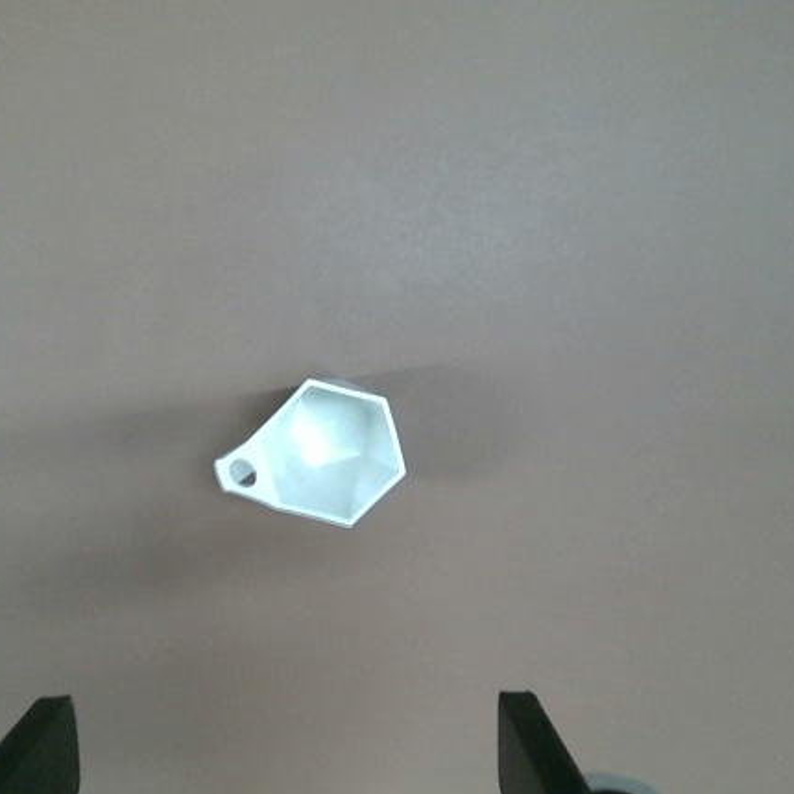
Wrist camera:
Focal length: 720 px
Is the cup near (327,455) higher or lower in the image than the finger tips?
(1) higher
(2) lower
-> 1
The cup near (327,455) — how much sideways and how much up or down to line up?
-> right 0.9 cm and up 1.7 cm
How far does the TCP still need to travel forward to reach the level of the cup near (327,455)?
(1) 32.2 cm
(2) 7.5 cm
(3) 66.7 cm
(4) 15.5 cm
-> 1
